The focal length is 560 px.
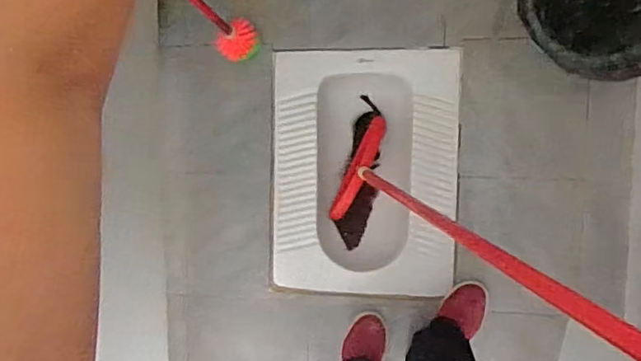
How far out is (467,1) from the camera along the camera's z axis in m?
1.261

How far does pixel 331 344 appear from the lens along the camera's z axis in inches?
56.45

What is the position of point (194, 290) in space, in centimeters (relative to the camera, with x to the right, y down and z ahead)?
(-32.0, 28.0, 141.8)

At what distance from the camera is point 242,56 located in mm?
1336

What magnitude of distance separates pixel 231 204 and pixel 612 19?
3.080ft

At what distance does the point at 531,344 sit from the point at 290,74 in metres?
0.832

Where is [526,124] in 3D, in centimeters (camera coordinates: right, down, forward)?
(47.0, -12.7, 127.4)

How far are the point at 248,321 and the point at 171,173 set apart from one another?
438mm

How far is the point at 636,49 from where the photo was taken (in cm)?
105.5

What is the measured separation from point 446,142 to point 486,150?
94 millimetres

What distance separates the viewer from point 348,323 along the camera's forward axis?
1.407 meters

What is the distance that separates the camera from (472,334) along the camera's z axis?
1.274m

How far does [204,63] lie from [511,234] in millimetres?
813

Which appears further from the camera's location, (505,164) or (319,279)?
(319,279)

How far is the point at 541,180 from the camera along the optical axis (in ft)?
4.172

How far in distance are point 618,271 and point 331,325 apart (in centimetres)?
68.4

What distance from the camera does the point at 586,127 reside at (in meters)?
1.244

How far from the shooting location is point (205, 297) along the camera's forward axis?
1.429 m

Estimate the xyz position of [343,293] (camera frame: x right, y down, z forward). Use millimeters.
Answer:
(60, 287, 1422)

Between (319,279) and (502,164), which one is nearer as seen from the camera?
(502,164)

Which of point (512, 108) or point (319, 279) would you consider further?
point (319, 279)
